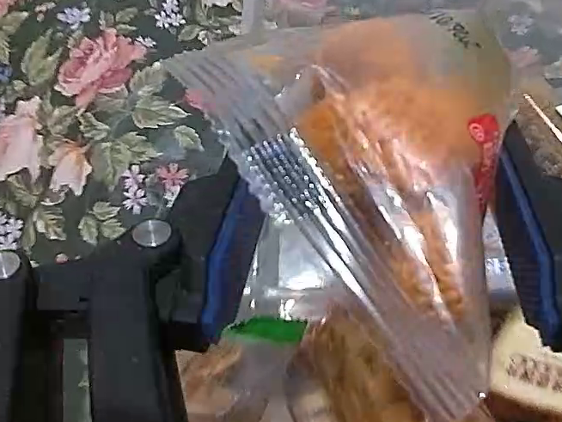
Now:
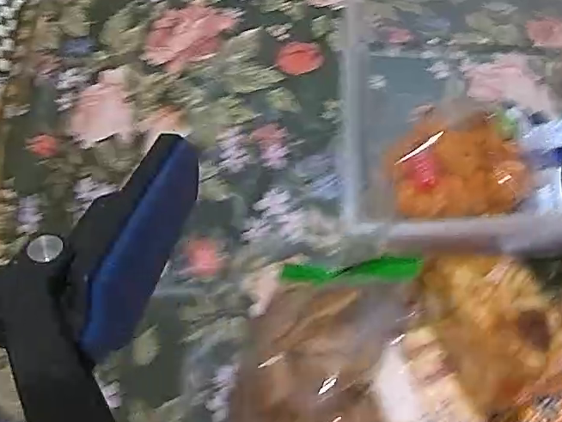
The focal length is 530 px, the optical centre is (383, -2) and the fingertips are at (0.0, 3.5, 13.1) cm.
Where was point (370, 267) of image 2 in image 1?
[255, 327]
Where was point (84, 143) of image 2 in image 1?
out of view
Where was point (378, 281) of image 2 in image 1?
[261, 342]
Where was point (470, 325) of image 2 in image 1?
[363, 393]
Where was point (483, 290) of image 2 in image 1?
[378, 356]
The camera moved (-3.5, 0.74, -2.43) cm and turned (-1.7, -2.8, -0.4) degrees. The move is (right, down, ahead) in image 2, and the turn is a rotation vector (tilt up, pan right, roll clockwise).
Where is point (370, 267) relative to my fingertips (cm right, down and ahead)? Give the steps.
In image 1: (255, 327)
Lens distortion: too large to triangulate
Depth ~ 20.3 cm
Right of the camera ~ -0.5 cm
Down from the camera ~ 11.4 cm
From the fingertips = (right, down, depth) - fingertips = (-0.5, 11.4, 20.3) - (0.0, 3.5, 13.1) = (-0.5, 7.9, 7.2) cm
Would closing now pinch that exact spot? no
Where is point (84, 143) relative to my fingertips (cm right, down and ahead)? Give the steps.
In image 1: out of view, so can't triangulate
Depth ~ 28.1 cm
Right of the camera ~ -18.5 cm
Down from the camera ~ 8.9 cm
From the fingertips = (right, down, depth) - fingertips = (-18.5, 8.9, 28.1) - (0.0, 3.5, 13.1) = (-18.5, 5.4, 15.0) cm
Would closing now pinch that exact spot? no
